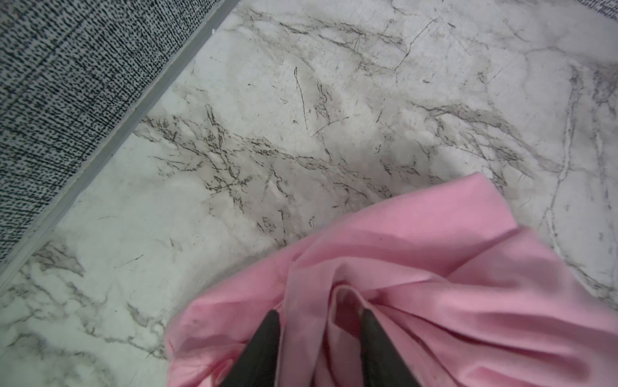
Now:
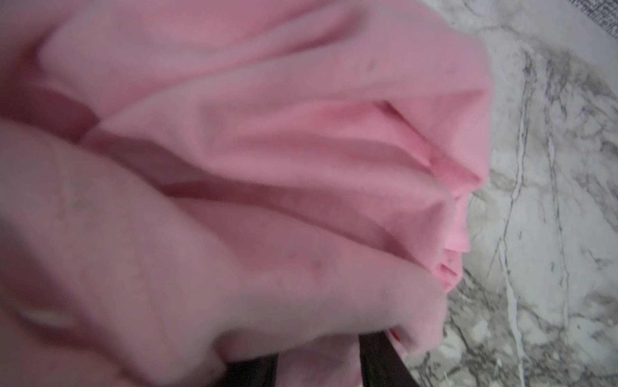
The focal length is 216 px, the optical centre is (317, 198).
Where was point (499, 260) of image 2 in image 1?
[546, 224]
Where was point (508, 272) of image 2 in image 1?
[555, 235]
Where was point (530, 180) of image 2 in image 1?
[577, 166]
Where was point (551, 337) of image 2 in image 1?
[600, 293]
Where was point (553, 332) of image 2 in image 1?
[601, 289]
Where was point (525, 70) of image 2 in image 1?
[572, 79]
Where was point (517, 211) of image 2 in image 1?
[564, 189]
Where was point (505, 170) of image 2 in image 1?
[552, 156]
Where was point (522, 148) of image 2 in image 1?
[569, 140]
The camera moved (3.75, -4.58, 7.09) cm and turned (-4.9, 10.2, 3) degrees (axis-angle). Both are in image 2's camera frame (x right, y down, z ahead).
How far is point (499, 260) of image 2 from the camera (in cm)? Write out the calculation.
Match in image 1: (546, 224)
Lens distortion: small
Corrected for the turn = (546, 224) rotated by (4.9, -10.2, -3) degrees = (476, 194)
Disparity in y = 194 - 260 = -66 px
Pixels from centre = 194 - 198 = -4 px
Depth = (focal length * move down - pixels from centre * move ahead) / disparity = (216 * (-4.58) - (-4) * 7.09) / (-66) = (-989.28 - (-28.36)) / (-66) = -960.92 / (-66) = 14.6 cm
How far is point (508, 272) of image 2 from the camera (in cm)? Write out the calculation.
Match in image 1: (555, 235)
Lens distortion: small
Corrected for the turn = (555, 235) rotated by (4.9, -10.2, -3) degrees = (483, 202)
Disparity in y = 202 - 272 = -70 px
Pixels from centre = 202 - 198 = 4 px
Depth = (focal length * move down - pixels from centre * move ahead) / disparity = (216 * (-4.58) - 4 * 7.09) / (-70) = (-989.28 - 28.36) / (-70) = -1017.64 / (-70) = 14.5 cm
